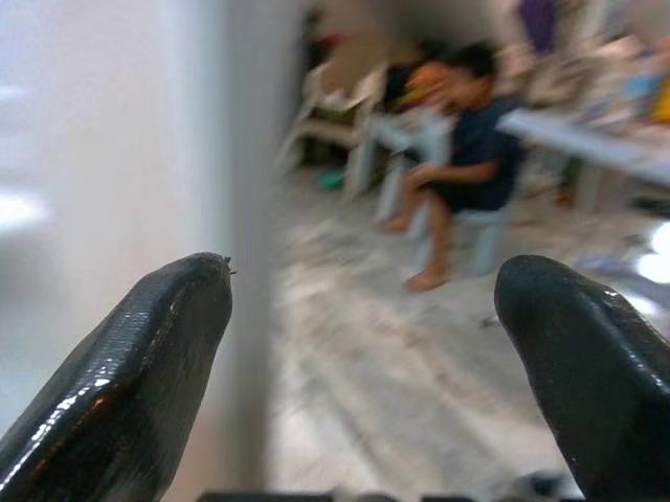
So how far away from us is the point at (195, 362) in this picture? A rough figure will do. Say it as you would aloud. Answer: eight centimetres
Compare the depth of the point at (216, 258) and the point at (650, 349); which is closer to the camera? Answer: the point at (650, 349)
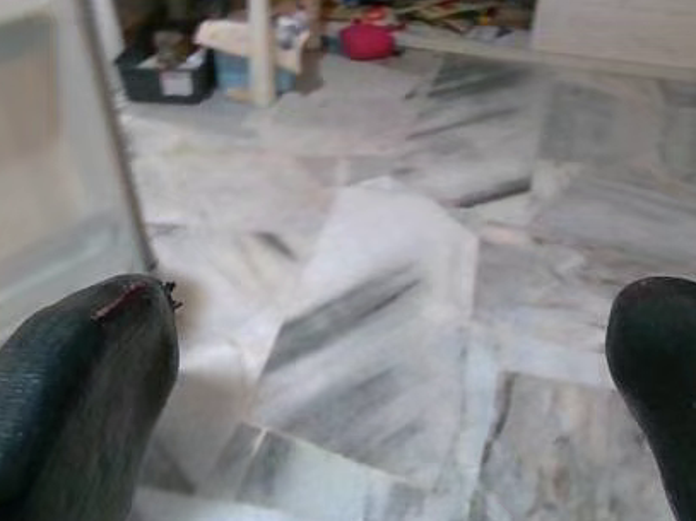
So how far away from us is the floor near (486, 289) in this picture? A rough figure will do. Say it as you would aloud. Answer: one hundred twenty-six centimetres
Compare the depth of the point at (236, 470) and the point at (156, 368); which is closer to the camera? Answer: the point at (156, 368)
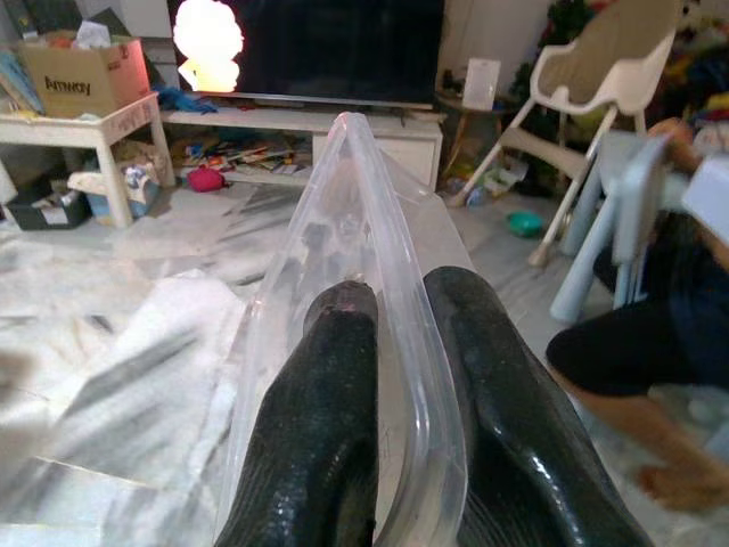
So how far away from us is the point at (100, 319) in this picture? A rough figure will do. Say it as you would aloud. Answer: one hundred thirty centimetres
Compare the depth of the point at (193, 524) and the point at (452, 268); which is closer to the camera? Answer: the point at (452, 268)
